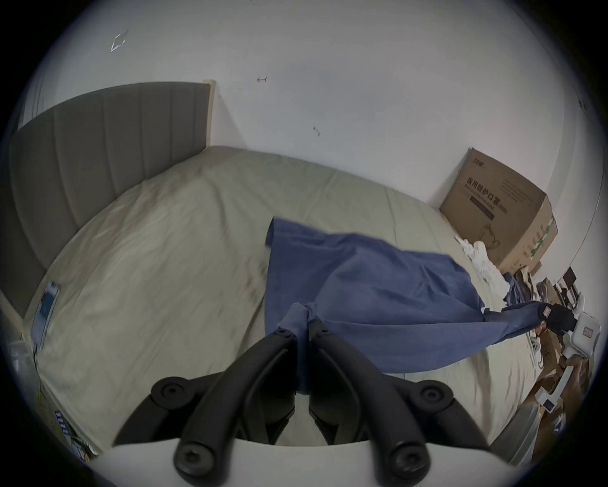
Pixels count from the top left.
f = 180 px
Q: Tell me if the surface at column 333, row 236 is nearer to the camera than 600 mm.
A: Yes.
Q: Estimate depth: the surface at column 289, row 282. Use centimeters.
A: Maybe 28.2 cm.
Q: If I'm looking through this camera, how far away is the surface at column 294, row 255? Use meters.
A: It's about 0.322 m away.
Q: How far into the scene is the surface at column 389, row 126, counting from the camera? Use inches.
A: 29.1 in.
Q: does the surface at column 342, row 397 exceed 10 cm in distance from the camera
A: No.
